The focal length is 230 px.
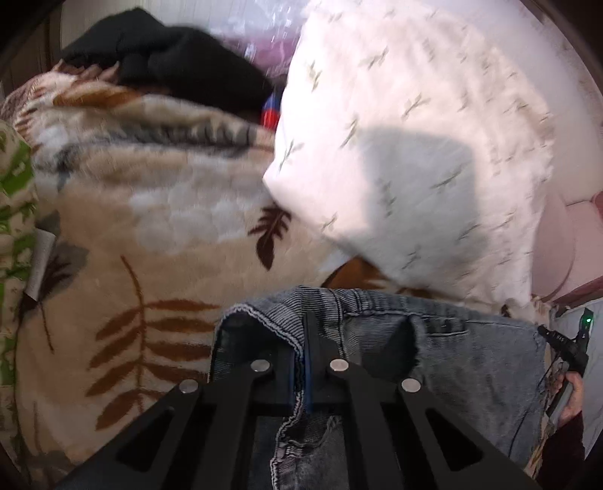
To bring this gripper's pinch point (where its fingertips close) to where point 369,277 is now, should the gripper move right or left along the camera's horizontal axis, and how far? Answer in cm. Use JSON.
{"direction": "right", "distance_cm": 6.2}

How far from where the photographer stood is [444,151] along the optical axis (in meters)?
0.133

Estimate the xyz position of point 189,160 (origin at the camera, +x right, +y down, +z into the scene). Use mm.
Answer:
(-91, -83, 168)

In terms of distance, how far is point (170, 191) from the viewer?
0.158 meters

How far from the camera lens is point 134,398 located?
9.7cm

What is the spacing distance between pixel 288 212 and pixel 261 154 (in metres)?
0.059

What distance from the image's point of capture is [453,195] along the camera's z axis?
0.477 ft

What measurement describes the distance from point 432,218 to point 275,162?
133 millimetres

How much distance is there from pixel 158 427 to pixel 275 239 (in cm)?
15.2

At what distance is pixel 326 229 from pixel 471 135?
149 mm

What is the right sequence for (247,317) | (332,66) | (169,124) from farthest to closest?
(169,124) > (332,66) > (247,317)

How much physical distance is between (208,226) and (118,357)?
0.115 metres

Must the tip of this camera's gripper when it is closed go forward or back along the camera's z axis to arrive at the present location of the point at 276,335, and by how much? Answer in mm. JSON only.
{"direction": "back", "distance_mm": 33}

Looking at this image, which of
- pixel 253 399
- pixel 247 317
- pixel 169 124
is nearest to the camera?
pixel 253 399

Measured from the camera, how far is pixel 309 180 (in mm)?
171

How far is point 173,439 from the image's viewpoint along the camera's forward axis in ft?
0.134

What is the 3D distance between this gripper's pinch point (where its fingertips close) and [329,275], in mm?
60

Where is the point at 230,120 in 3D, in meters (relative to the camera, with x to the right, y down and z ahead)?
(-0.063, -0.129, 0.181)

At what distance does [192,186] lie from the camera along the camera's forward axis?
0.166 metres

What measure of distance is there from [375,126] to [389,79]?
43mm

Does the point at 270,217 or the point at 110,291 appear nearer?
the point at 110,291

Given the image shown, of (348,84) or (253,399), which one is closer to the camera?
(253,399)

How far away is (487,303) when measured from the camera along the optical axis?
0.748 ft

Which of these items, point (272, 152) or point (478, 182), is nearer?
point (478, 182)

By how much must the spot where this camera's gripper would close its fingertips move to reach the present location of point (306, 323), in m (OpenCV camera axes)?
(0.004, -0.005, -0.025)

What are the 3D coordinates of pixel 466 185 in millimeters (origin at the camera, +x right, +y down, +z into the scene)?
(132, -58, 139)

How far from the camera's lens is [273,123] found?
0.197 metres
